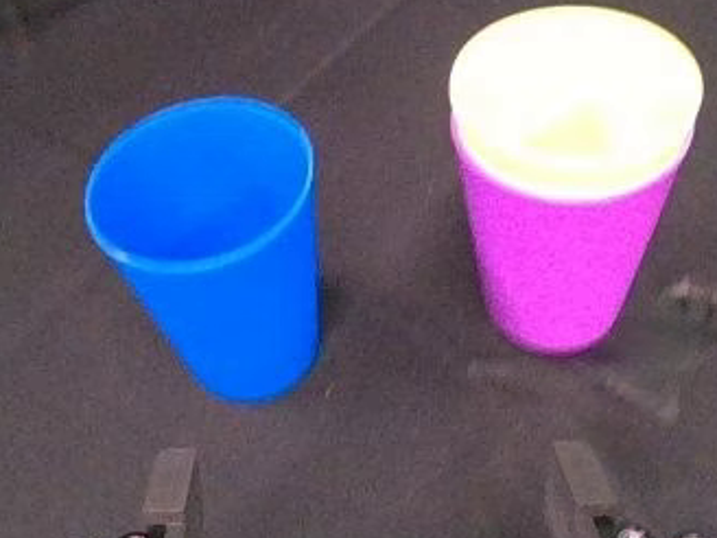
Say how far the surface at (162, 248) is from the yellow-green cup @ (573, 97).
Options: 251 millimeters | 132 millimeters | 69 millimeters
132 millimeters
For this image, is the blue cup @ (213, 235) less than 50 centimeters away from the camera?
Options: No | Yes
Yes
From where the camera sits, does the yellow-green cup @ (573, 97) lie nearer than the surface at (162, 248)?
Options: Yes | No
Yes
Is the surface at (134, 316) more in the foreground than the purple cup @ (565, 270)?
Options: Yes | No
No
